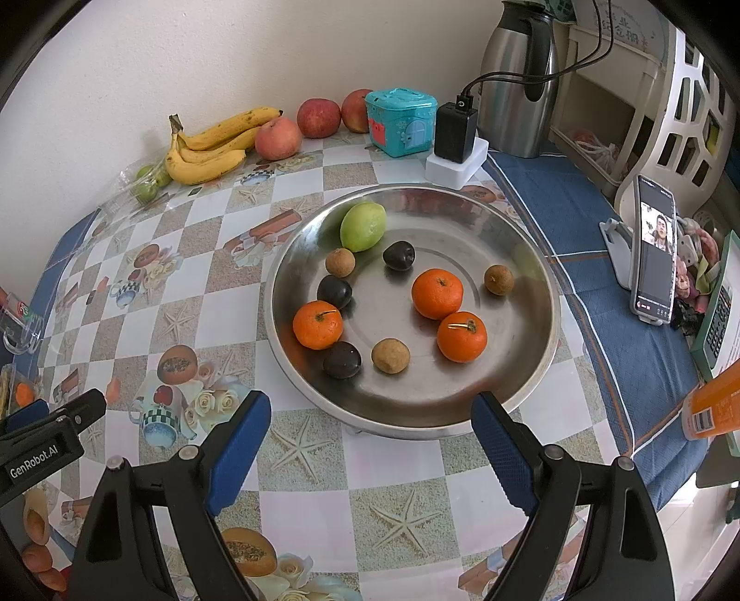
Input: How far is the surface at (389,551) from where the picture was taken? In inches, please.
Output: 5.5 in
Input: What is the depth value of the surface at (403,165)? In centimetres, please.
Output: 33.4 cm
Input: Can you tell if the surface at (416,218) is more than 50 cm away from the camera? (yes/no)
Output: No
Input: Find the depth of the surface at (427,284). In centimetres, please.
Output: 20.2 cm
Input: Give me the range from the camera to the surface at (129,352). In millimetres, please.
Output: 229 mm
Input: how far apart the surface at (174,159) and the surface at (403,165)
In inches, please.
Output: 15.1 in
